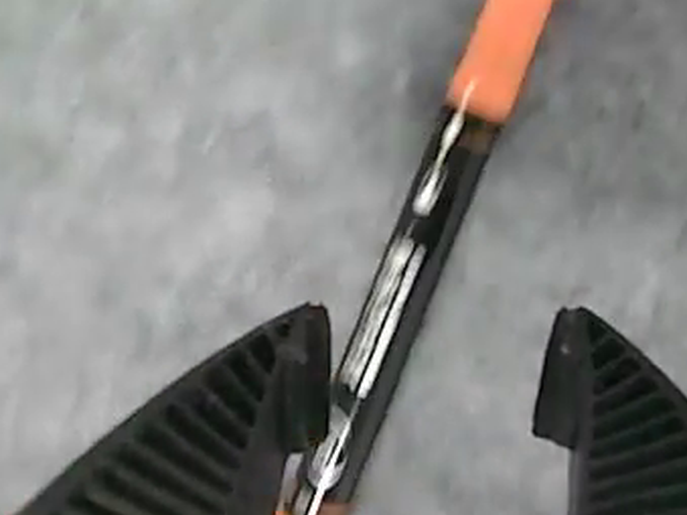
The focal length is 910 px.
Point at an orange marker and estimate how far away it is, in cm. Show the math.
Position in the image: (491, 74)
Edge pixels: (366, 295), (423, 318)
Apparent size = sqrt((423 - 366)^2 + (318 - 295)^2) = 61 px
True size ≈ 1.0 cm
Distance = focal length * true size / apparent size = 910 * 1.0 / 61 = 14.9 cm
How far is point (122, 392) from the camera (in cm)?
16.3
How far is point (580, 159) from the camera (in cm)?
15.3
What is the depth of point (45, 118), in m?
0.157
